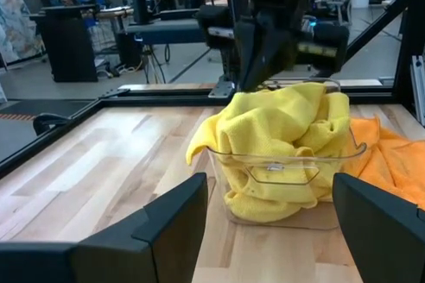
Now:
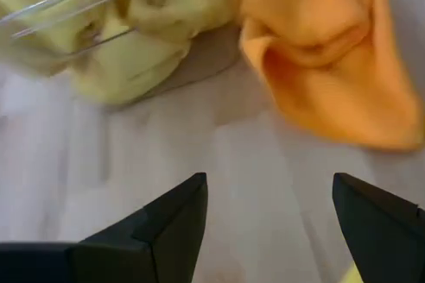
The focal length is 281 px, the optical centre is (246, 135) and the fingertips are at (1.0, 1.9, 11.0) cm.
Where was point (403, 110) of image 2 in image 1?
out of view
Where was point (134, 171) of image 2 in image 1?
[248, 269]
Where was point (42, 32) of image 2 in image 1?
[256, 167]
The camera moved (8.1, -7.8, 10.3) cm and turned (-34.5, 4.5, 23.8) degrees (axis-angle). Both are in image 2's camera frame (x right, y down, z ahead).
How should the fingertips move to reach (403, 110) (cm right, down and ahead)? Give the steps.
Match in image 1: out of view, so can't triangulate
Depth by eye: about 15.5 cm
Right of the camera = (x - centre x) * depth / focal length = (403 - 246) * 15.5 / 281 = 8.7 cm
Down from the camera = (y - centre y) * depth / focal length = (110 - 135) * 15.5 / 281 = -1.4 cm
From the fingertips = (right, down, depth) - fingertips = (8.7, -1.4, 15.5) - (1.0, 1.9, 11.0) = (7.7, -3.3, 4.5) cm
Would closing now pinch that exact spot? no
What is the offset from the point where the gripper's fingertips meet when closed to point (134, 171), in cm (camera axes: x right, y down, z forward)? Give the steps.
Match in image 1: (248, 269)
Lens distortion: small
Corrected for the turn = (248, 269) rotated by (34.5, -4.5, -23.8) degrees = (242, 88)
Disparity in x = 242 - 134 = 108 px
Pixels from centre = 242 - 246 = -4 px
Depth = (focal length * move right - pixels from centre * move ahead) / disparity = (281 * 8.1 - (-4) * 10.3) / 108 = (2276.1 - (-41.2)) / 108 = 2317.3 / 108 = 21.5 cm
Right of the camera = (x - centre x) * depth / focal length = (134 - 246) * 21.5 / 281 = -8.6 cm
Down from the camera = (y - centre y) * depth / focal length = (171 - 135) * 21.5 / 281 = 2.8 cm
From the fingertips = (right, down, depth) - fingertips = (-8.6, 2.8, 21.5) - (1.0, 1.9, 11.0) = (-9.6, 0.9, 10.5) cm
Would closing now pinch that exact spot? no
